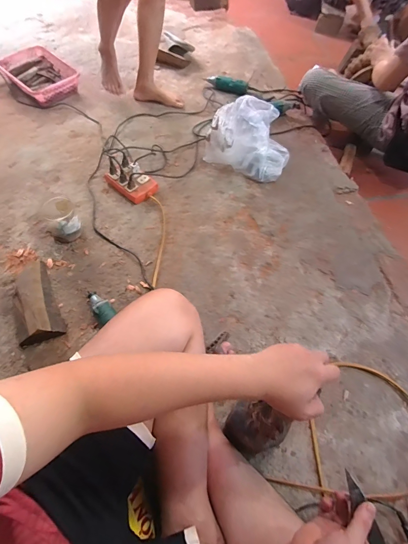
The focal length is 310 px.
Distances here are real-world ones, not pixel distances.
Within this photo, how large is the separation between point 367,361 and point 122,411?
26.95 inches

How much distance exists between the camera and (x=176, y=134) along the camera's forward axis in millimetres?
1207

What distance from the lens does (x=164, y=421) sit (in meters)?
0.558

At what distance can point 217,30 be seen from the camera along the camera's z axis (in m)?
1.546

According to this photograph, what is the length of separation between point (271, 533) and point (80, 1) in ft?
7.724

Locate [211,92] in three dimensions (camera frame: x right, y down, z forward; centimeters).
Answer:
(3.0, -77.8, 132.4)

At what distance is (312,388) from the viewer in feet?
1.333

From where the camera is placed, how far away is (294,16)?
1.742m

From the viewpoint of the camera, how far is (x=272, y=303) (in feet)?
2.884

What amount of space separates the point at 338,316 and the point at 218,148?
654mm

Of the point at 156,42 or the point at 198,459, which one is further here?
the point at 156,42

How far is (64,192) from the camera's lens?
101.5 centimetres

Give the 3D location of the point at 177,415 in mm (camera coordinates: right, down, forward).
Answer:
(-49, 259, 562)

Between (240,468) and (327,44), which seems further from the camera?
(327,44)

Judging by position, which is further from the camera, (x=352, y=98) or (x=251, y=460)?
(x=352, y=98)

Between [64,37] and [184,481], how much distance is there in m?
1.874

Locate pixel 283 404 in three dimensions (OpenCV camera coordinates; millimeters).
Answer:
(100, 167, 398)

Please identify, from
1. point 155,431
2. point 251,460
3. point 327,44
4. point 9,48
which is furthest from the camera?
point 327,44

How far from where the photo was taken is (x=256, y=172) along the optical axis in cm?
107.8

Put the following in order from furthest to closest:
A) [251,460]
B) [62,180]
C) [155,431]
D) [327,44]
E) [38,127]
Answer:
[327,44] > [38,127] > [62,180] > [251,460] > [155,431]

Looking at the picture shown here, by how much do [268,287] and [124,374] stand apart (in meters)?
0.625

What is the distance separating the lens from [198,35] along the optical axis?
5.121ft

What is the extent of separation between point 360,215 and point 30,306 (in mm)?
1000
